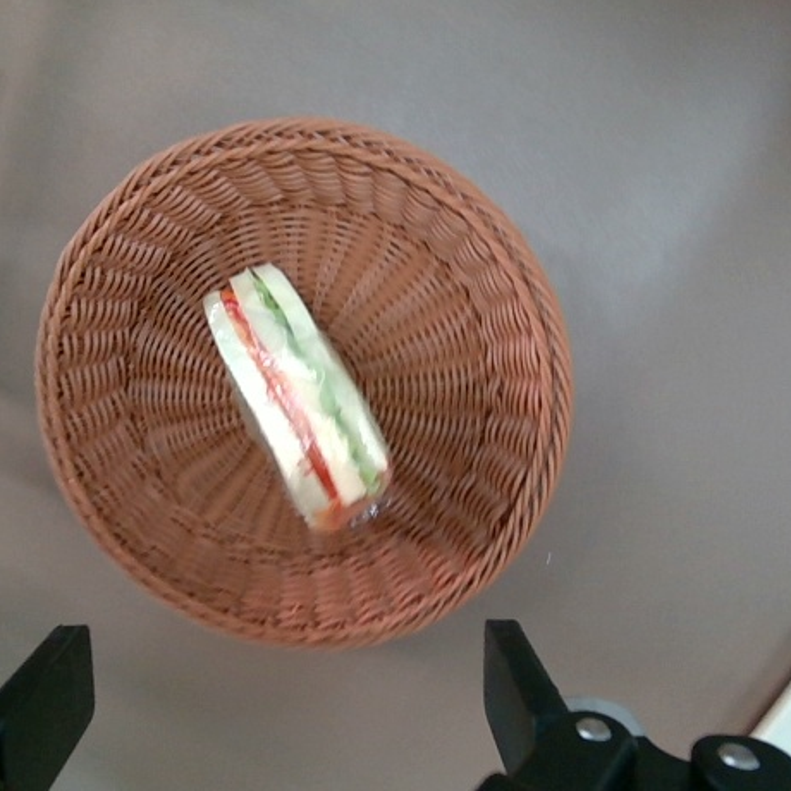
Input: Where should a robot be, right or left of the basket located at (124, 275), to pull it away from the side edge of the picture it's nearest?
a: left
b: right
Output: b
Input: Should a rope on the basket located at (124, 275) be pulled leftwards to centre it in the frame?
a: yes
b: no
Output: b
